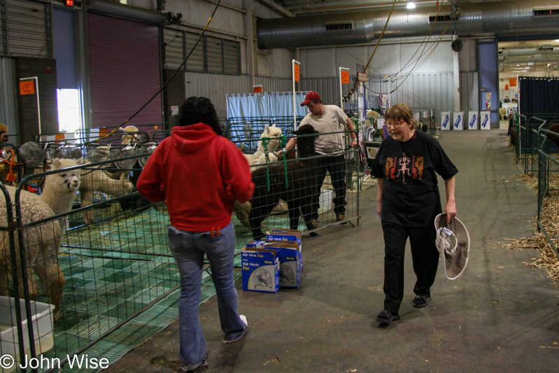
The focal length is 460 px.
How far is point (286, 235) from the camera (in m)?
4.656
